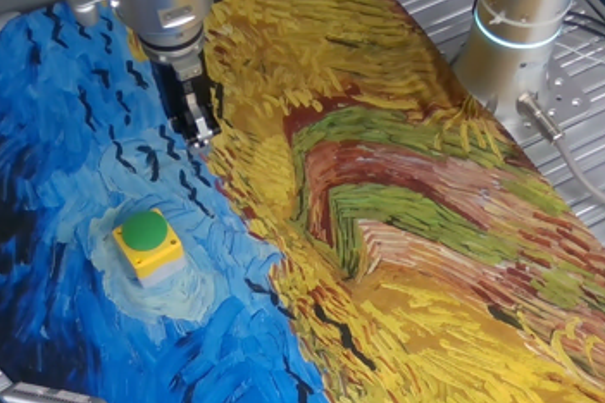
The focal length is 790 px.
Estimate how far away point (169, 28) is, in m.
0.76
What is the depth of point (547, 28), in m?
1.08
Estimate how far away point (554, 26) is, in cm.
108.2
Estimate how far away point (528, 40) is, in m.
1.09
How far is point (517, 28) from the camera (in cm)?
107.5
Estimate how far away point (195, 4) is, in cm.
75.8
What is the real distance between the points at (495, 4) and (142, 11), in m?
0.53
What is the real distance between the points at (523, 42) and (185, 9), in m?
0.53
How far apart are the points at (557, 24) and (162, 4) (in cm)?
59.0
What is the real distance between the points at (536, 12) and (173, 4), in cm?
52.7
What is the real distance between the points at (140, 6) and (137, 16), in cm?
1.7
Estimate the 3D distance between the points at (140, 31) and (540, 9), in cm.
54.5
